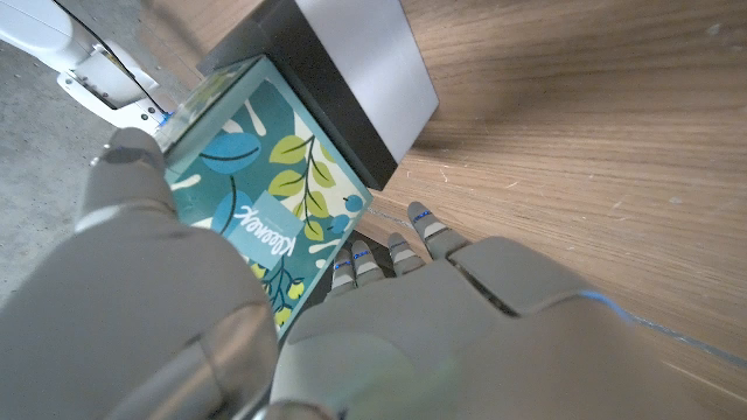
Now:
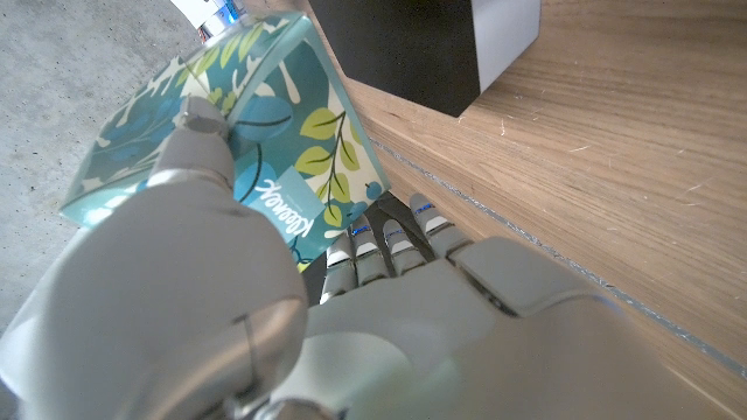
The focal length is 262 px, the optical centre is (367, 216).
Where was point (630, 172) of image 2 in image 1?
[561, 198]
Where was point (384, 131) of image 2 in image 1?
hidden
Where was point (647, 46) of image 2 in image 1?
[523, 99]
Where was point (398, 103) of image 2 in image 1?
hidden
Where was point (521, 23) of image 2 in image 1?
[416, 99]
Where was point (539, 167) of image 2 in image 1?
[487, 204]
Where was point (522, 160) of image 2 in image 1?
[471, 200]
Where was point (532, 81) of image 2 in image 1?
[450, 136]
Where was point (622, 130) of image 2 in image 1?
[537, 165]
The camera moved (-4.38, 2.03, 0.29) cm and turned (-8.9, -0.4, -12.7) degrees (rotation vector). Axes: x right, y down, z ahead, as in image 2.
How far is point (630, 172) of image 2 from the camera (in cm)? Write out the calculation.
Match in image 1: (561, 198)
Lens distortion: small
Corrected for the turn = (561, 198) rotated by (8.9, 0.4, 12.7) degrees = (570, 201)
Parallax in x = 570 - 630 = -60 px
Pixels from centre = 570 - 367 = 203 px
Depth = (focal length × move right - pixels from centre × move ahead) / parallax = (262 × (-4.38) - 203 × 0.29) / (-60) = (-1147.56 - 58.87) / (-60) = -1206.43 / (-60) = 20.1 cm
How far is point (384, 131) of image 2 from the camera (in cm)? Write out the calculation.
Match in image 1: hidden, so can't triangulate
Depth ≈ 54.0 cm
